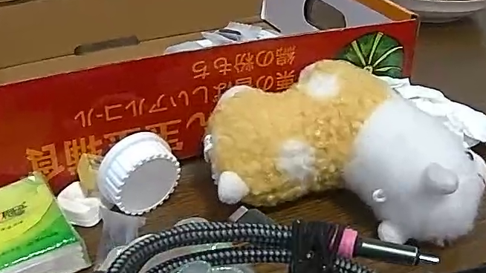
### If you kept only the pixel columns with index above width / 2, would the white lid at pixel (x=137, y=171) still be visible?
no

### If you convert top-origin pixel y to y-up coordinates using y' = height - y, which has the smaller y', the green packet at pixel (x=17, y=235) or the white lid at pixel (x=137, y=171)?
the green packet

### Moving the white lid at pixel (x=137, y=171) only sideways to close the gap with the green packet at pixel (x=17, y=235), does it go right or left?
left

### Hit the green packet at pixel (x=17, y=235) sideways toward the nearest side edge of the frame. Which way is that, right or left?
left

